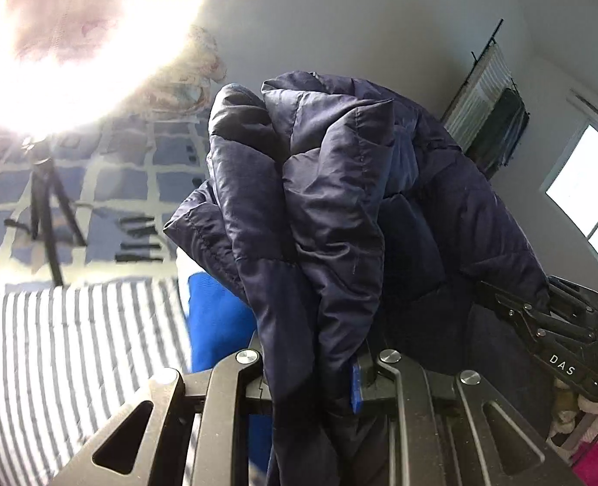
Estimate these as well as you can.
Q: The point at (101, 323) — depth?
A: approximately 25cm
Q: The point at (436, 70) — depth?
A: approximately 135cm
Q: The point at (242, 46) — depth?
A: approximately 95cm
